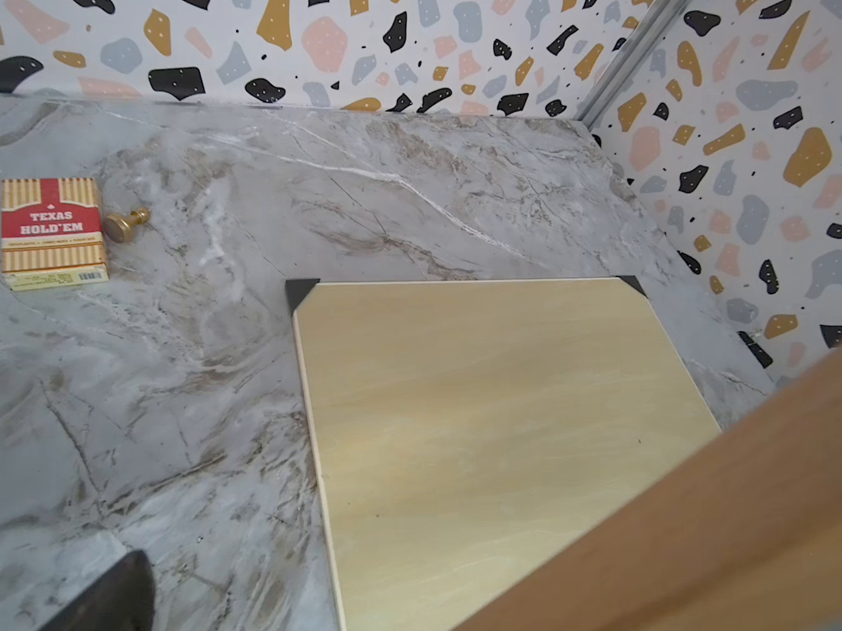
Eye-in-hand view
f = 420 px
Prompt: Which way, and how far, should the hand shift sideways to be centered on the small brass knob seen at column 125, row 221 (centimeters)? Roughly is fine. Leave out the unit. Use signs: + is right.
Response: -21

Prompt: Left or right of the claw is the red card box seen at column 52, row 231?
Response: left

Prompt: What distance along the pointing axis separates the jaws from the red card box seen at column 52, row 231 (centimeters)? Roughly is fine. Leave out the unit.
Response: 27

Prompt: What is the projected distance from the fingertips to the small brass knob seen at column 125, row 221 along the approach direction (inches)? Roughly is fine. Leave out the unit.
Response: 12

